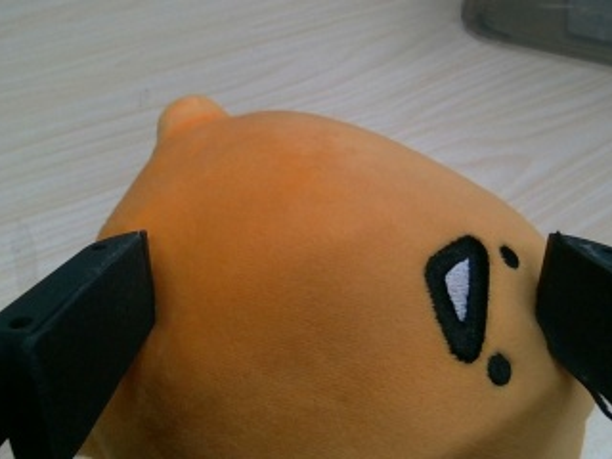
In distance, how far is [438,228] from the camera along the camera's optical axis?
0.093 m

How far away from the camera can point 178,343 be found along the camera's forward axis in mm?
87

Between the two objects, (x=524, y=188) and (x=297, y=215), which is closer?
(x=297, y=215)

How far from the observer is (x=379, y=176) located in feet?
0.363

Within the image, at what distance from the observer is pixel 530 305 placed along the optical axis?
91 mm

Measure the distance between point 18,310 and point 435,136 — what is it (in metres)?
0.233

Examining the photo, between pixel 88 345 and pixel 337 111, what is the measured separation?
0.718 ft

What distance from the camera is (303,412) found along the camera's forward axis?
0.262 ft

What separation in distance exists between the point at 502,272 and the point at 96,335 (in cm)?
8.3

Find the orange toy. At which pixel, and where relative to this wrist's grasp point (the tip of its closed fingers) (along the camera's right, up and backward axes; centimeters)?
[303,287], offset (-1.0, -0.4, 2.9)

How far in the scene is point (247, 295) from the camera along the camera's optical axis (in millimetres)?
86

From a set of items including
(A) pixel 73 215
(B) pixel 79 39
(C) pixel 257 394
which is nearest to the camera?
(C) pixel 257 394

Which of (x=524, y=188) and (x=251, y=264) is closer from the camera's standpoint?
(x=251, y=264)

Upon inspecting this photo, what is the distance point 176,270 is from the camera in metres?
0.093

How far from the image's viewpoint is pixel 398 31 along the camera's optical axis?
0.306 metres

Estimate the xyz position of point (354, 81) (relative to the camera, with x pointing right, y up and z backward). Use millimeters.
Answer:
(32, 98, -274)

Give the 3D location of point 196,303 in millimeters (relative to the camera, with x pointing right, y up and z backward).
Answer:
(-23, -16, -89)

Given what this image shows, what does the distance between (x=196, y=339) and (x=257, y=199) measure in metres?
0.037
